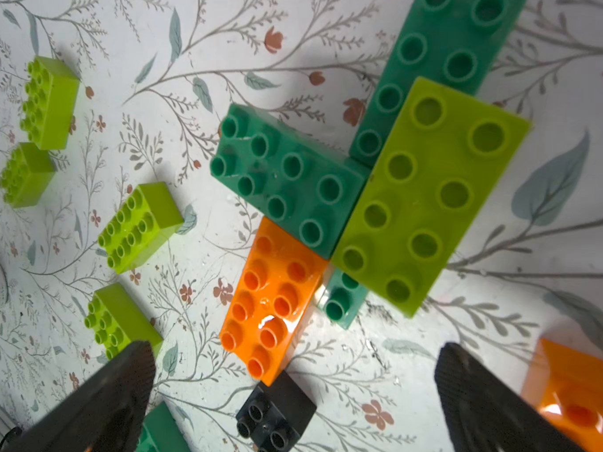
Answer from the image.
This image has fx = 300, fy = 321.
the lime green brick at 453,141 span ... 6.1 centimeters
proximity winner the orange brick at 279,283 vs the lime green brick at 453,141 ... The lime green brick
